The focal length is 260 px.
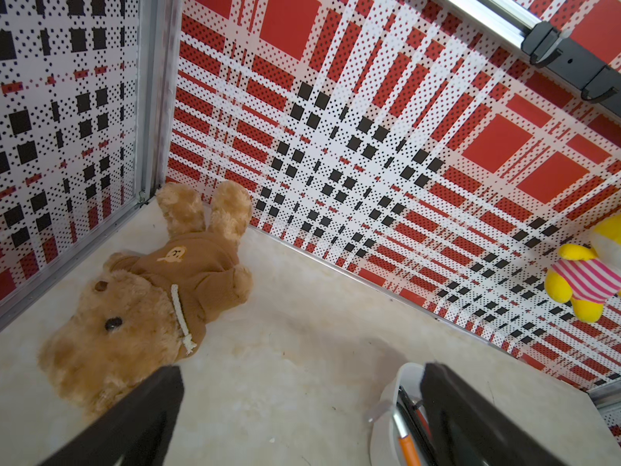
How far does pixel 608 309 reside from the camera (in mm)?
589

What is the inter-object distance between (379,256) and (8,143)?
0.607m

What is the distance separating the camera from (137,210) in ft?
1.634

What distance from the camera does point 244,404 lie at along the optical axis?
33.3cm

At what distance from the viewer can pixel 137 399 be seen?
0.073m

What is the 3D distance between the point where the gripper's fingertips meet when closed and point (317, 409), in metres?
0.331

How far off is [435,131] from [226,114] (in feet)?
1.171

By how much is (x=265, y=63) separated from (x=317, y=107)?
102 millimetres

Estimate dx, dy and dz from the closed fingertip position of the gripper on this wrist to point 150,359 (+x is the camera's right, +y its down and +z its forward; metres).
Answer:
(-0.152, 0.065, 0.152)

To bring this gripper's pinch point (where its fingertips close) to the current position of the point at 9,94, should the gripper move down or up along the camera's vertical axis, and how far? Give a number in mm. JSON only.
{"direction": "up", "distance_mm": 173}

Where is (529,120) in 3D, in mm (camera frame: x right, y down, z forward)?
(326, -159, 403)

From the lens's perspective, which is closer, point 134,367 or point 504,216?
point 134,367

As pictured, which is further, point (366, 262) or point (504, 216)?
point (366, 262)

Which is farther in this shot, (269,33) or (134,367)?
(269,33)

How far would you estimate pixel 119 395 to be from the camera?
9.08 inches

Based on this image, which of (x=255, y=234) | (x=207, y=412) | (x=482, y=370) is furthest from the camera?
(x=482, y=370)

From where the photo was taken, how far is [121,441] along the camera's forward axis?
65 millimetres

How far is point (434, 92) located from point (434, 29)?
7.5 cm

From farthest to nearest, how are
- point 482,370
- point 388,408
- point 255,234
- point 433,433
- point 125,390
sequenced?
point 482,370, point 255,234, point 388,408, point 125,390, point 433,433

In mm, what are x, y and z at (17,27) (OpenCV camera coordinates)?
(-262, -172, 219)

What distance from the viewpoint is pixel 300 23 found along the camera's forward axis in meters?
0.364

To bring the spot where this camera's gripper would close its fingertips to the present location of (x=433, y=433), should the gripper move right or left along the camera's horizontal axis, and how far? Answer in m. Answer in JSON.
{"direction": "right", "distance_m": 0.046}

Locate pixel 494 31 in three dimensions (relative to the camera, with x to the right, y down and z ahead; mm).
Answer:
(221, -229, 322)

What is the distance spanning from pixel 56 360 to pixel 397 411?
1.436ft

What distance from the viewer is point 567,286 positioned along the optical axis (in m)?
0.467

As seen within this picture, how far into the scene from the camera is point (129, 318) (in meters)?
0.247

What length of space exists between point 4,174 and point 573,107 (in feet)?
2.352
